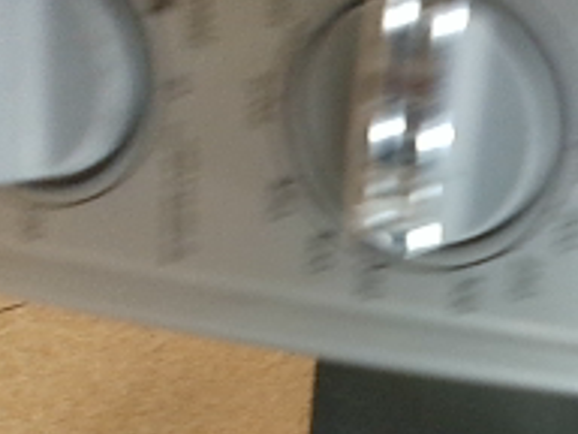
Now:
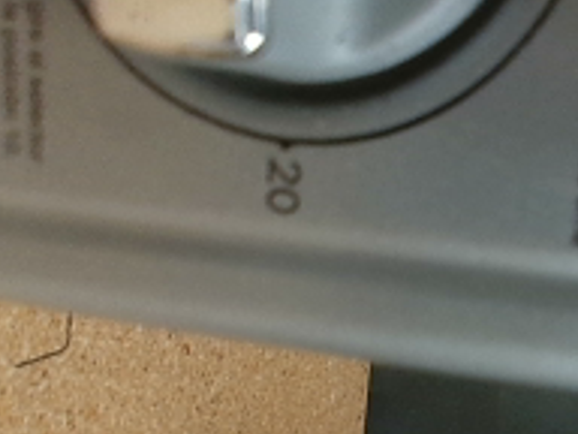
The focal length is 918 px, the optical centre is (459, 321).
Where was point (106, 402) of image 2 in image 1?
[60, 345]
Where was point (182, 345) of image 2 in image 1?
hidden
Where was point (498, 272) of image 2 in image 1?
[137, 271]
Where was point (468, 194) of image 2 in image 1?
[121, 232]
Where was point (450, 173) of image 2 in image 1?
[112, 221]
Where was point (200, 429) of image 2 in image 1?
[145, 372]
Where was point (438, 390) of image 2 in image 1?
hidden
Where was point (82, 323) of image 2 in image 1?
hidden
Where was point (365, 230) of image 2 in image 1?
[74, 247]
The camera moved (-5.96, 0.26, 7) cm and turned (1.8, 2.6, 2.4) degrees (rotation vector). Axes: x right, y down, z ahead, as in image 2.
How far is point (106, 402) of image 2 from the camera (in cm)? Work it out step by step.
In image 1: (60, 345)
Lens distortion: small
Corrected for the turn = (60, 345) rotated by (-1.8, -2.6, -2.4) degrees = (11, 393)
Disparity in x = 11 - 106 = -95 px
Pixels from centre = 11 - 459 = -448 px
Depth = (focal length * move right - pixels from centre * move ahead) / disparity = (918 * (-5.96) - (-448) * 7) / (-95) = (-5471.28 - (-3136)) / (-95) = -2335.28 / (-95) = 24.6 cm
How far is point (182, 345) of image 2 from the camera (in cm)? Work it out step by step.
In image 1: hidden, so can't triangulate
Depth by eye ~ 28.2 cm
